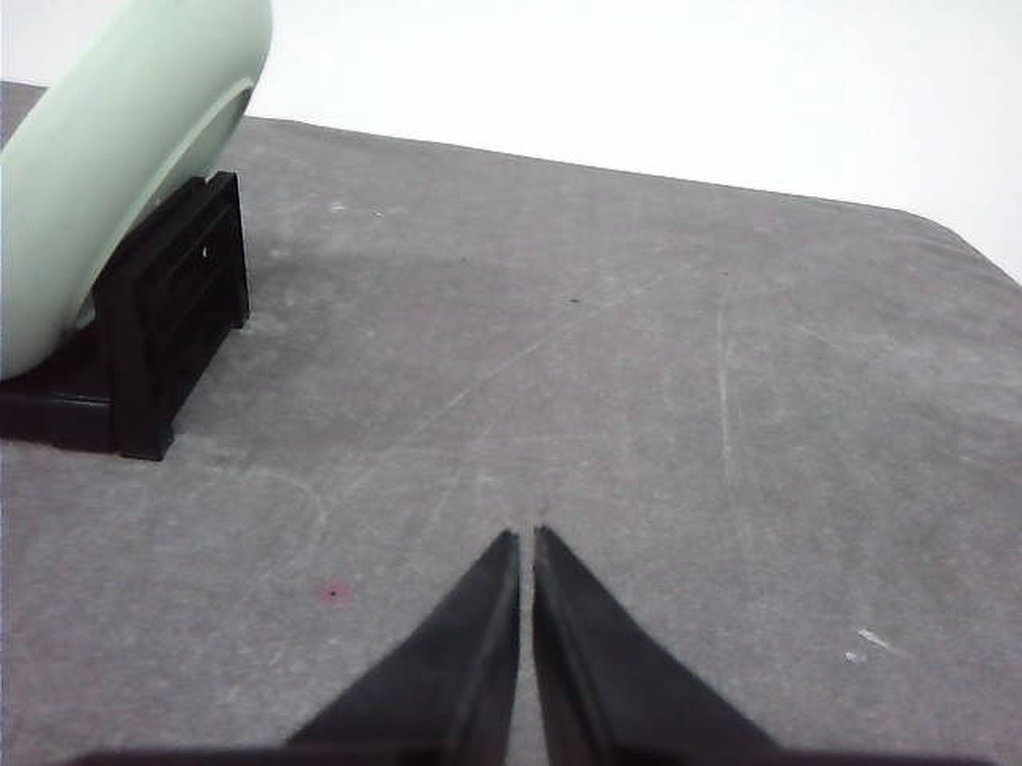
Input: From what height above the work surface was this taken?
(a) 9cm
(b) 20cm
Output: (b)
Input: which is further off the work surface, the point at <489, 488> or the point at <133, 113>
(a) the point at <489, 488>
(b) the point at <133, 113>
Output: (b)
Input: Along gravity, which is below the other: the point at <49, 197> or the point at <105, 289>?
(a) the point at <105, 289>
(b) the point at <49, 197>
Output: (a)
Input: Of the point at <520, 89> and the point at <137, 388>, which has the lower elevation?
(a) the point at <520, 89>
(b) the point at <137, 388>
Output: (b)
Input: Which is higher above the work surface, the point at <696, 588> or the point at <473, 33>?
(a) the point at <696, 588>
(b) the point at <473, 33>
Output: (b)
